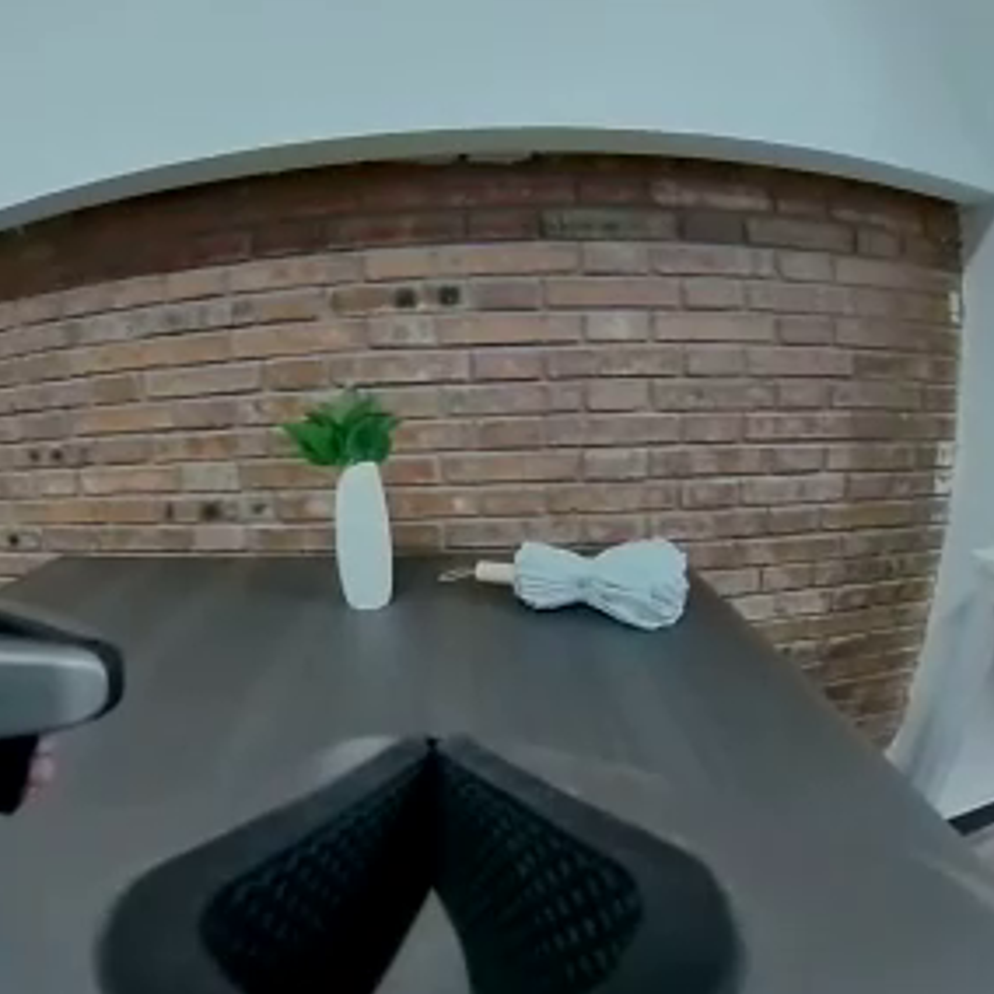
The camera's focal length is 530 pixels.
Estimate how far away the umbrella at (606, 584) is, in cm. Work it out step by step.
Physical span ≈ 21.9 cm
Opposite edges: (512, 584), (684, 584)
Span in the image = 684 - 512 = 172 px
Depth = focal length · physical span / span in the image = 530 · 21.9 / 172 = 67.5 cm
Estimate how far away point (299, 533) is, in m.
0.95
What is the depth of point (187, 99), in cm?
67.8
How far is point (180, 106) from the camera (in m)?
0.68
